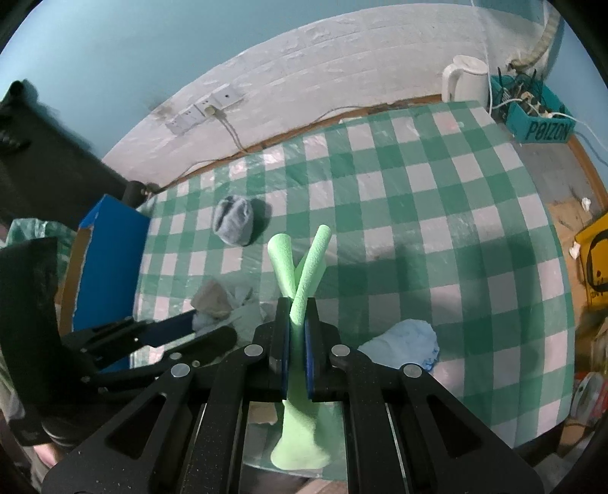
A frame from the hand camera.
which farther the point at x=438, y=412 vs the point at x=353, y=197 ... the point at x=353, y=197
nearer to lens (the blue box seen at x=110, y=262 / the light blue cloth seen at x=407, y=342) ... the light blue cloth
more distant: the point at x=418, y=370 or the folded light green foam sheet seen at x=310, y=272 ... the folded light green foam sheet seen at x=310, y=272
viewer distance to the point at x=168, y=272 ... 326 millimetres
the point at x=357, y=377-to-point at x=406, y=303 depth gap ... 132 millimetres
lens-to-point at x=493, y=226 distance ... 171 millimetres
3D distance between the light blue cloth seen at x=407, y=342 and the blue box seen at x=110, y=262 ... 426 millimetres
